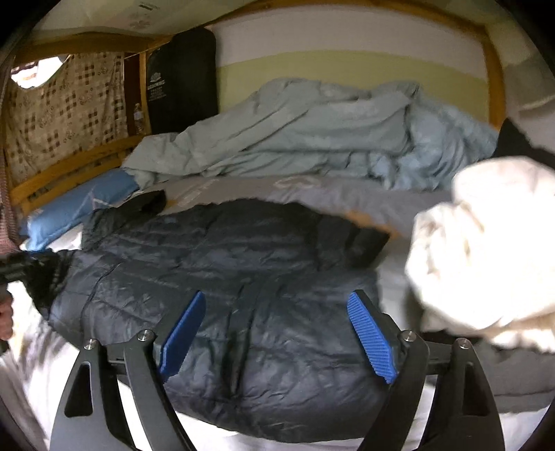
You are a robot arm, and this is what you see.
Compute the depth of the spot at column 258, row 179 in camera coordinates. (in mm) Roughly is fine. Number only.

720

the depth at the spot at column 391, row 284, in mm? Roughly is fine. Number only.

255

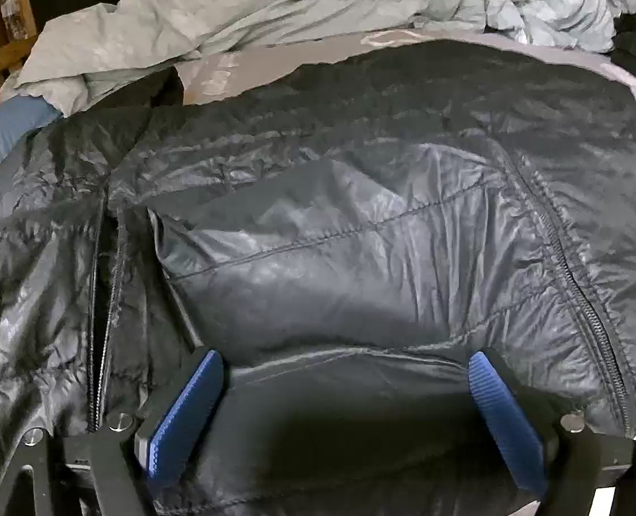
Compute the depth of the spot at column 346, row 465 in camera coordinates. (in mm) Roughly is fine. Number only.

93

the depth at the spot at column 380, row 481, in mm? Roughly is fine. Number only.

90

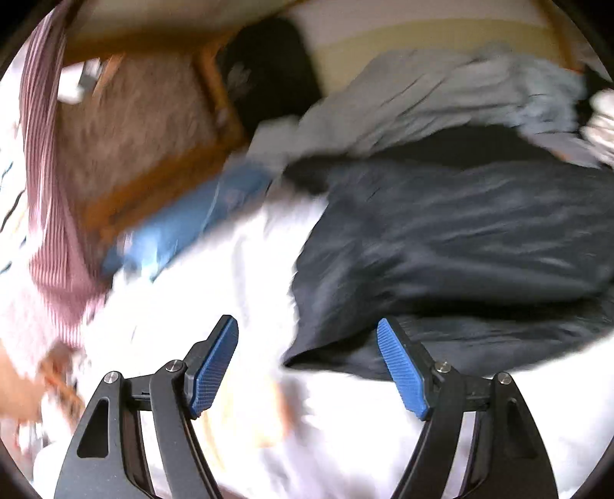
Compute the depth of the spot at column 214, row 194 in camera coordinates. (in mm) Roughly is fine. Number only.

627

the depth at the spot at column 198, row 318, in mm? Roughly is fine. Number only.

252

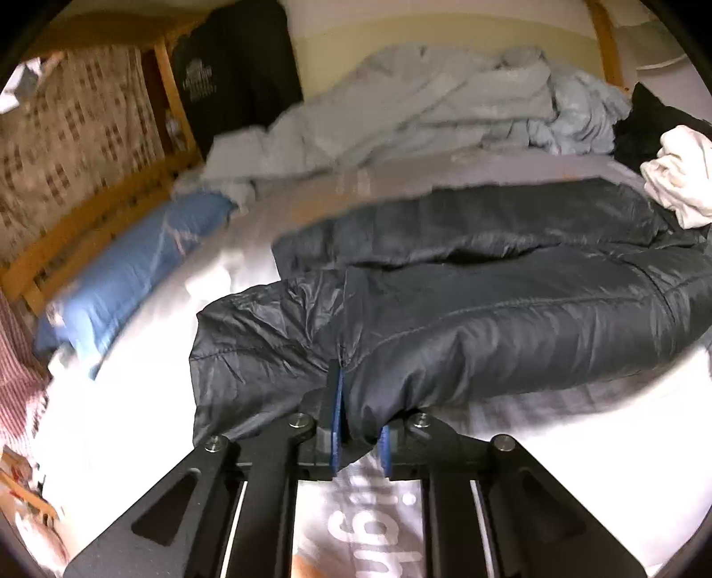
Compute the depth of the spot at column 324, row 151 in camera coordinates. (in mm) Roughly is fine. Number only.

687

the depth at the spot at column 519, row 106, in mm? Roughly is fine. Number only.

530

